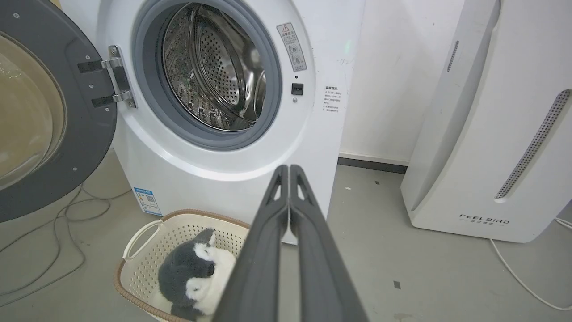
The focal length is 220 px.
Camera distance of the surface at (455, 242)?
695 mm.

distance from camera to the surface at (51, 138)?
416 mm.

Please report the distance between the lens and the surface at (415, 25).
712 mm.

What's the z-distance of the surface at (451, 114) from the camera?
561 mm.

